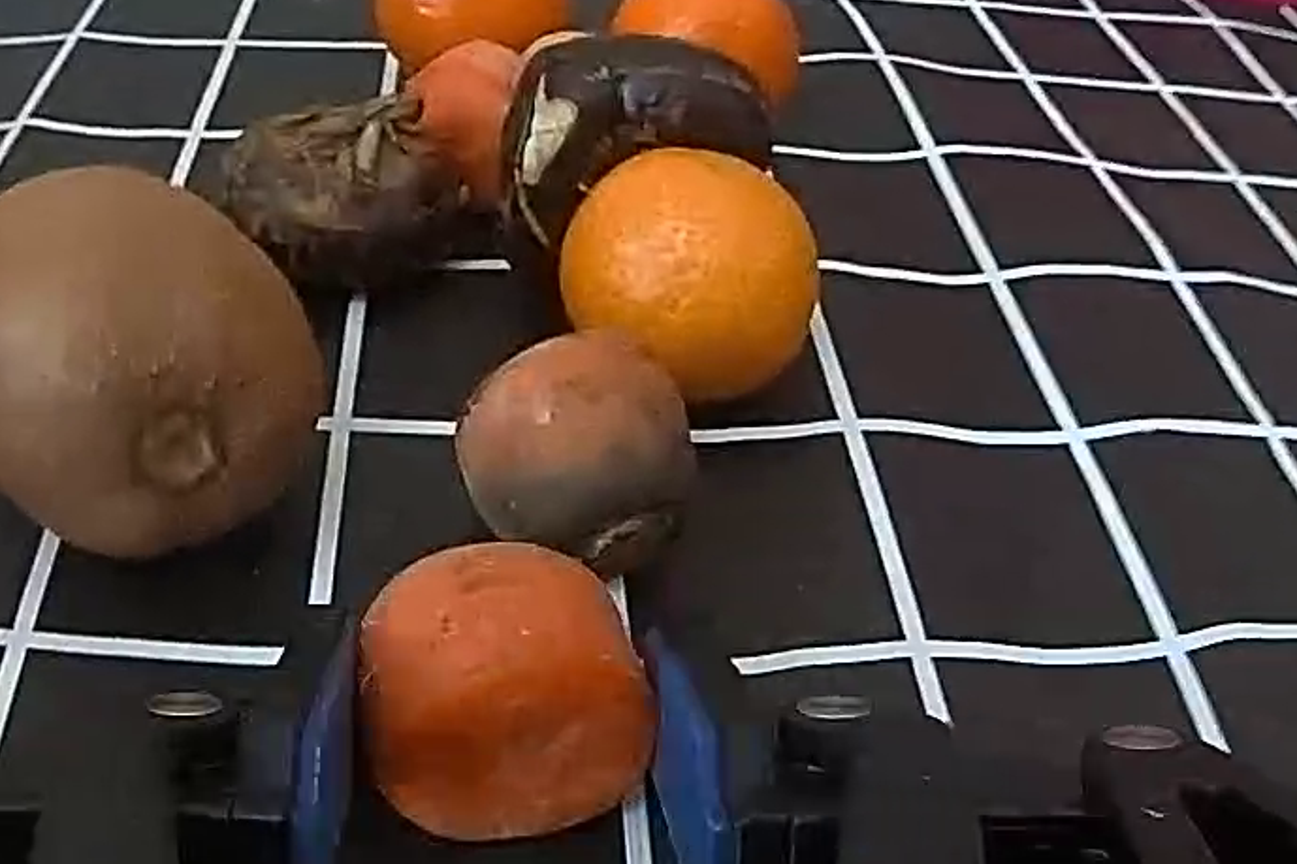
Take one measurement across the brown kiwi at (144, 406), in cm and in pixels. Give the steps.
Physical size: about 5.2 cm
Edge pixels: (77, 170), (185, 546)
Size in the image = sqrt((185 - 77)^2 + (546 - 170)^2) = 391 px
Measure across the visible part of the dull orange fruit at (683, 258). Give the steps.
Physical size: about 4.0 cm
Edge pixels: (589, 196), (807, 340)
Size in the image = sqrt((807 - 589)^2 + (340 - 196)^2) = 261 px
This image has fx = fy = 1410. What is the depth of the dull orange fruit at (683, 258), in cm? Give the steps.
Depth = focal length * physical size / size in the image = 1410 * 4.0 / 261 = 21.6 cm
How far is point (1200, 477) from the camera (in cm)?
20.8
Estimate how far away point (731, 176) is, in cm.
21.2
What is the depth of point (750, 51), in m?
0.28
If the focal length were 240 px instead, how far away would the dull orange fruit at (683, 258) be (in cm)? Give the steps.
Depth = focal length * physical size / size in the image = 240 * 4.0 / 261 = 3.7 cm
